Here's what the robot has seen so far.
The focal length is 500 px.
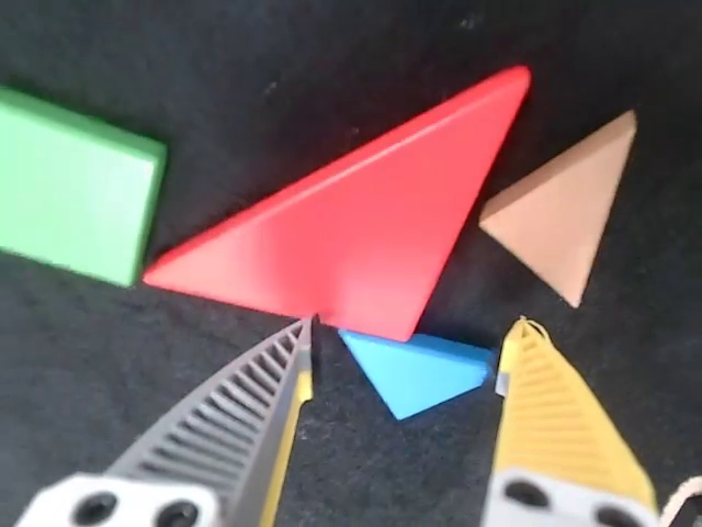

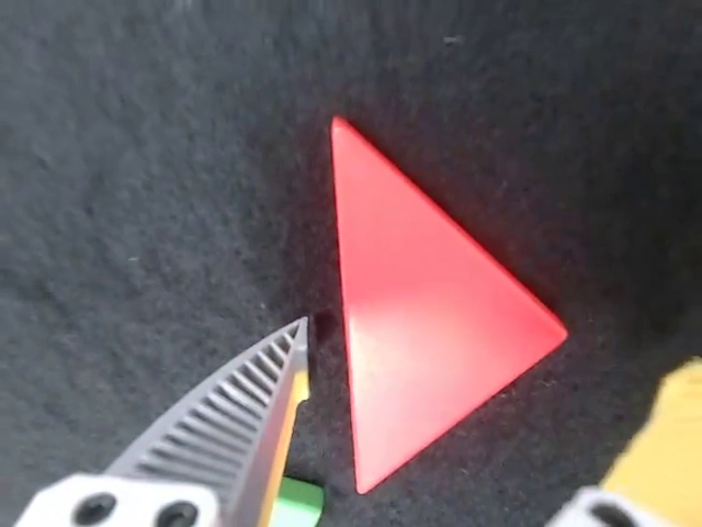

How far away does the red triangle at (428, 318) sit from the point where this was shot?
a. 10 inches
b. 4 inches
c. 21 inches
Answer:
b.
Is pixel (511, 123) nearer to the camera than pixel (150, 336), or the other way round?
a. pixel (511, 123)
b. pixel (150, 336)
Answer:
a.
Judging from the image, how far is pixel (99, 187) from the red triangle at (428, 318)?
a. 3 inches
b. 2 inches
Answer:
a.
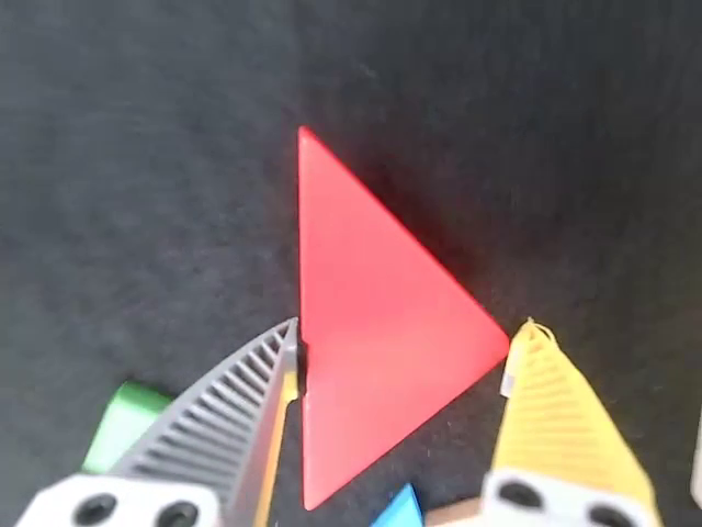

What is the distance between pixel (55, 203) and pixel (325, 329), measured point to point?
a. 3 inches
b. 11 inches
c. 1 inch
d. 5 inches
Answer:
a.
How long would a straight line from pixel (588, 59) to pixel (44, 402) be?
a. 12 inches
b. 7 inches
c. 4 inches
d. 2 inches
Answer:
b.
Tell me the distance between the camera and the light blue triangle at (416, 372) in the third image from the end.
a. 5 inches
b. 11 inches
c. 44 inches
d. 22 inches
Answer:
a.
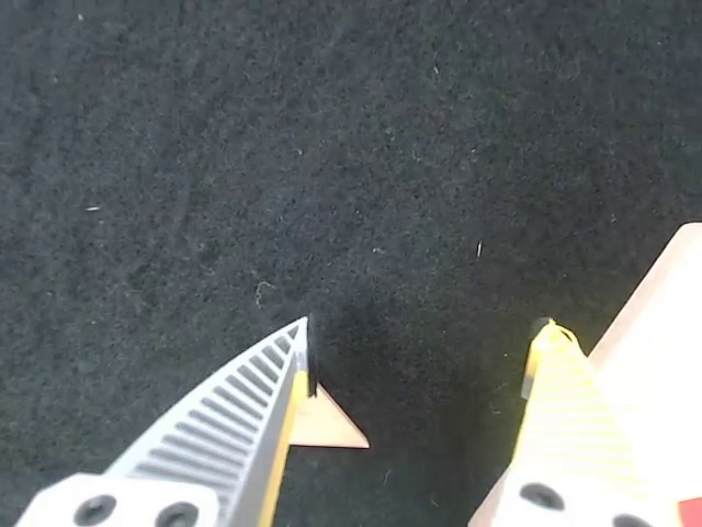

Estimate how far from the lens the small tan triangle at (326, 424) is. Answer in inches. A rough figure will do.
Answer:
6 inches.
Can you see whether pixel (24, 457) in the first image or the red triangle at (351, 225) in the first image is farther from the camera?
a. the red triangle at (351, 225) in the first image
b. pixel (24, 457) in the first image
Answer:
b.
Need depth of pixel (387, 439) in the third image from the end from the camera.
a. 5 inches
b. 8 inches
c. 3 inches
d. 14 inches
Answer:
a.
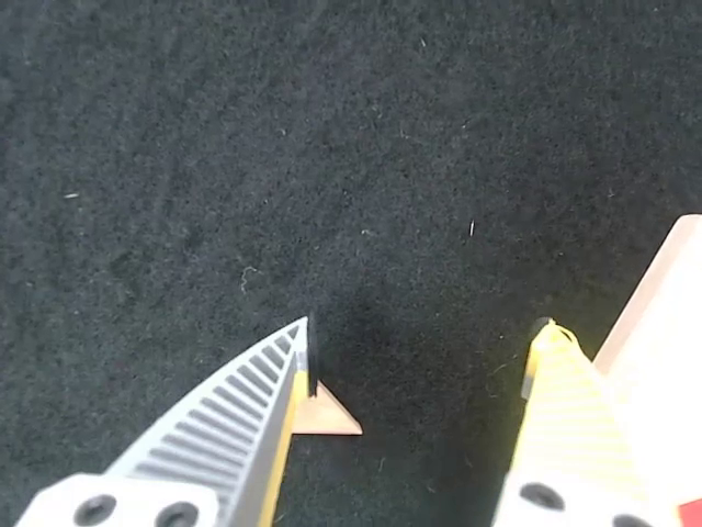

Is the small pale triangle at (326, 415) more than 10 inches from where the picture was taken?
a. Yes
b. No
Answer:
b.
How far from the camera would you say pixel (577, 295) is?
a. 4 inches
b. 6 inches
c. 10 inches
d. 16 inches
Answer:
b.
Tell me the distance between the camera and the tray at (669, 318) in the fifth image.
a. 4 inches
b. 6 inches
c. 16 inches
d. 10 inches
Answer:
b.
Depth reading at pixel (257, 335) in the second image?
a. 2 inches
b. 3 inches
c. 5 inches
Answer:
c.
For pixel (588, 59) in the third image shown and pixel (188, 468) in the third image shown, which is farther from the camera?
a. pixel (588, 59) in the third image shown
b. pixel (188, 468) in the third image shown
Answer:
a.
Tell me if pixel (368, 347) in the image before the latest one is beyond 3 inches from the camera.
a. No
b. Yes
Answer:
b.
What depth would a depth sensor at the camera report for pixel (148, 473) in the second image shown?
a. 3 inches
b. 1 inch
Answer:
a.
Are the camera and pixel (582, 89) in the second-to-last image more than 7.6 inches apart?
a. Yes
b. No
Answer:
b.
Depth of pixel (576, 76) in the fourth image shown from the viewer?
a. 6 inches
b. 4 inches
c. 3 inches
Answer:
a.
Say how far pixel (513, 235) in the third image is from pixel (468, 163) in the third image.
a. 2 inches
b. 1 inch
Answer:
b.
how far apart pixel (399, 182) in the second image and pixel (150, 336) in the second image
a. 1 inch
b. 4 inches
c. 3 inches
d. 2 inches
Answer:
c.
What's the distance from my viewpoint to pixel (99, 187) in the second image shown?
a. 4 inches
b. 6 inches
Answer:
a.
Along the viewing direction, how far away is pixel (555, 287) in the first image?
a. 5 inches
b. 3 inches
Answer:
a.
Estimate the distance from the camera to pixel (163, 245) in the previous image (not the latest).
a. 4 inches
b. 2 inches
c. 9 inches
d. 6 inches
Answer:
d.
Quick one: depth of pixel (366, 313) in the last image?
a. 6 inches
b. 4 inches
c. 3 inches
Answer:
a.
